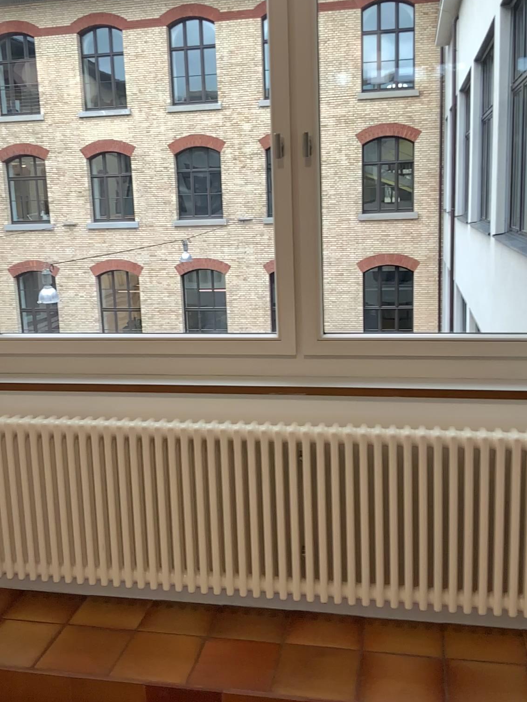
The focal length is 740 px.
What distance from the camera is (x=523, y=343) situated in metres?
2.43

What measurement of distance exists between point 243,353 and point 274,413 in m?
0.23

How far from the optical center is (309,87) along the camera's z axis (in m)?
2.38

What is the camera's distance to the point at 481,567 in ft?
7.86

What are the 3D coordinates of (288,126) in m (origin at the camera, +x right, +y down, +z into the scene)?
(0.08, -0.72, 2.37)

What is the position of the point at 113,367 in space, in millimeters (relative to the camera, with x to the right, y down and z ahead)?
(-537, 61, 2661)

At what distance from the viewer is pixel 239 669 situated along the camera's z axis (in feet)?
7.56

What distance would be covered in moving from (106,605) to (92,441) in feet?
2.05

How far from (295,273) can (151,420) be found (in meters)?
0.71

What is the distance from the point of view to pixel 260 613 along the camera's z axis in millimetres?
2645

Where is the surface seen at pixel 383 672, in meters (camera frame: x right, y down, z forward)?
(0.36, 0.96, 2.28)

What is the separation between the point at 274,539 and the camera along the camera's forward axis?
2.53m

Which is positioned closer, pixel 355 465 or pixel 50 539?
pixel 355 465

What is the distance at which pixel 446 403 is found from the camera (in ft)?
8.05

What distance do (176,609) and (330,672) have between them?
0.66 m

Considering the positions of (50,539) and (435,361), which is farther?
(50,539)

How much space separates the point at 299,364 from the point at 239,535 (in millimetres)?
615

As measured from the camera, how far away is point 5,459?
2.66 metres

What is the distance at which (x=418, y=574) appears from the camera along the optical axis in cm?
245

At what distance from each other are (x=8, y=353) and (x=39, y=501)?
1.79 feet
